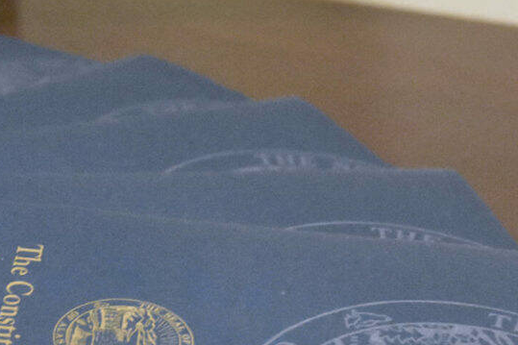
In camera coordinates, the gold state seal emblem has a depth of 299 millimeters.
